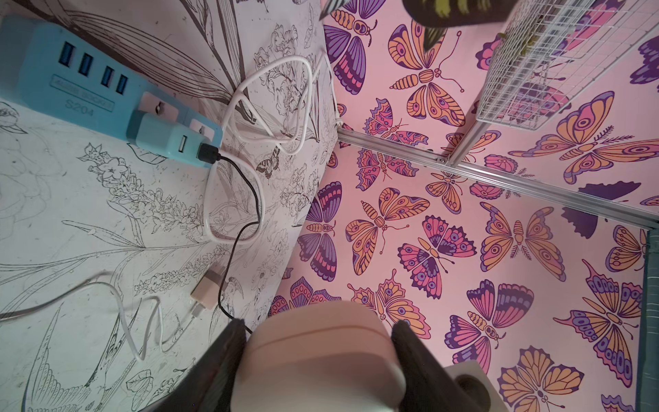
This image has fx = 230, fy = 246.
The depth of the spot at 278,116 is 44 cm.
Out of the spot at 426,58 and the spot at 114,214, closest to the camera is the spot at 114,214.
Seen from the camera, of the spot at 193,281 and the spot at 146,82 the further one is the spot at 193,281.
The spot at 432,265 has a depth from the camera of 71 cm.
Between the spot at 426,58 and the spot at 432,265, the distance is 53 cm.
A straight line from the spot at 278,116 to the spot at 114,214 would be 30 cm long.
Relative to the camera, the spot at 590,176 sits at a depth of 63 cm.
